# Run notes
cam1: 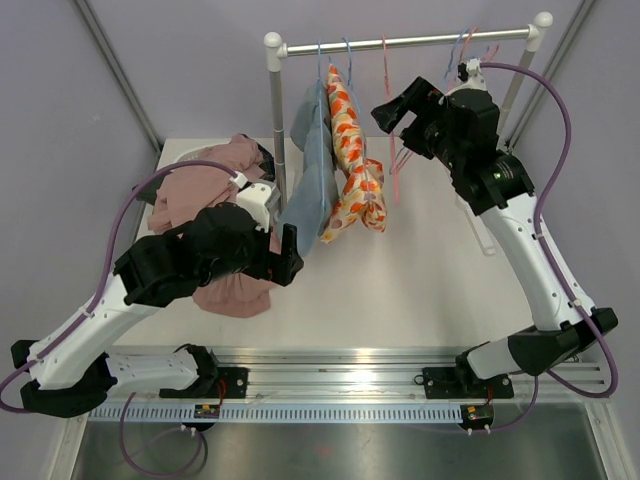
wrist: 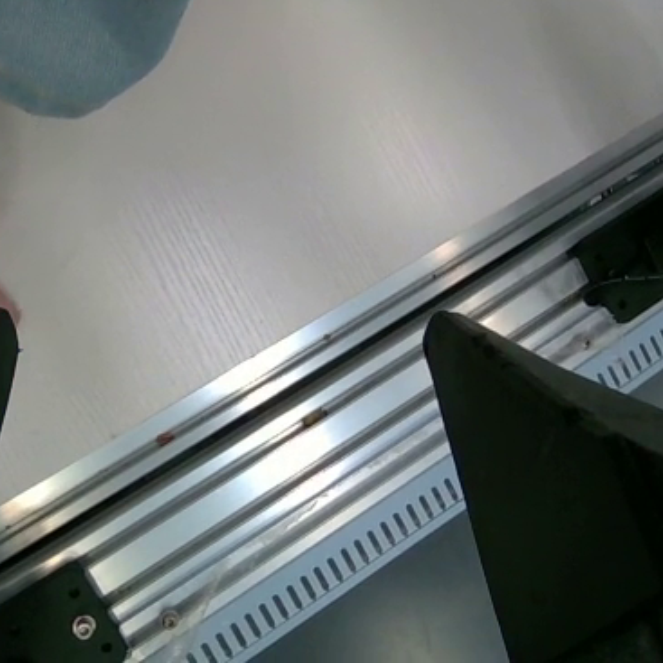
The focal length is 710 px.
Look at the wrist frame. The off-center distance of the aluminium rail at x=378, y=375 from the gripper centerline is 10 cm right.
